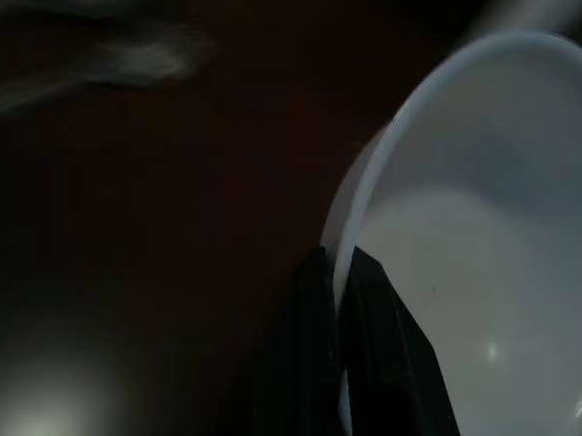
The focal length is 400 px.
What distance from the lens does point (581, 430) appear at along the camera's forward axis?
147mm

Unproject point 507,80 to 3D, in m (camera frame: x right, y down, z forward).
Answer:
(0.062, -0.040, 0.113)

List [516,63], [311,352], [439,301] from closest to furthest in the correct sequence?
1. [311,352]
2. [516,63]
3. [439,301]

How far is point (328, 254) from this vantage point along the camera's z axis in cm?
8.9

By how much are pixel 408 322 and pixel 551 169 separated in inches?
4.24

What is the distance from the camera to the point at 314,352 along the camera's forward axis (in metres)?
0.07

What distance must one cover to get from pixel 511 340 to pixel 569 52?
0.11m

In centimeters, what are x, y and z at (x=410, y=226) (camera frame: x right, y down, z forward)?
(4.1, 0.3, 13.7)

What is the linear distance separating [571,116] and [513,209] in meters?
0.04

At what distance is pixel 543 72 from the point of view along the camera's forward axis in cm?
11.3

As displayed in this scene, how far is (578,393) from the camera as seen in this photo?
6.07 inches

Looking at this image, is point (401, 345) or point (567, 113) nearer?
point (401, 345)

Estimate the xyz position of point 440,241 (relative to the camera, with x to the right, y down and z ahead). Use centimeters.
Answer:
(5.5, 0.9, 14.4)

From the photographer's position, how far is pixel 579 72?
11.4 cm

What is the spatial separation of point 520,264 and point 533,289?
0.036ft

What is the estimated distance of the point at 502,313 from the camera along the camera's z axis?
0.16 meters

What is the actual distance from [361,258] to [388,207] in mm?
49

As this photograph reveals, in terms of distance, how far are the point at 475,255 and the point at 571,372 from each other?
0.196 ft

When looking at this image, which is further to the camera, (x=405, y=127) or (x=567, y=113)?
(x=567, y=113)

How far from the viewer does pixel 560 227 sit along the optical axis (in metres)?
0.15

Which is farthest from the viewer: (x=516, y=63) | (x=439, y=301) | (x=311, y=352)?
(x=439, y=301)

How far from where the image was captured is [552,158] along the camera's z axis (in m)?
0.14
